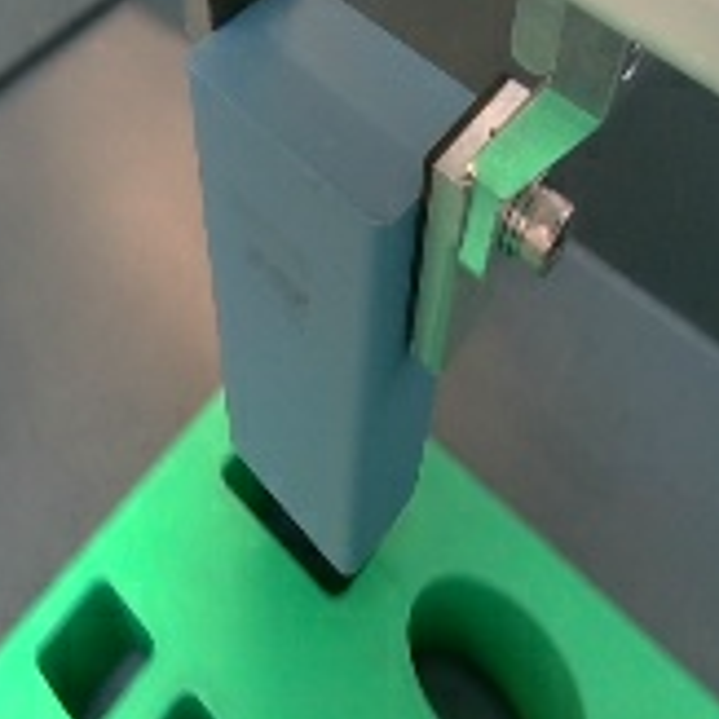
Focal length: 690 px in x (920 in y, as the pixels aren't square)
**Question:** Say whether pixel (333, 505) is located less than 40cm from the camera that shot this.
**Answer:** yes

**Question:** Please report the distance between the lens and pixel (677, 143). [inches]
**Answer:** 11.6in

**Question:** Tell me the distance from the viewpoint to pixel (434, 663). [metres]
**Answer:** 0.249m

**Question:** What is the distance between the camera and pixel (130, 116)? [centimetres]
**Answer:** 37.6cm

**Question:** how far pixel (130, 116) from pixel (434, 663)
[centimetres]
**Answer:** 27.2cm

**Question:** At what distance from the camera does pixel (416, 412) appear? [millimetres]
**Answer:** 162mm

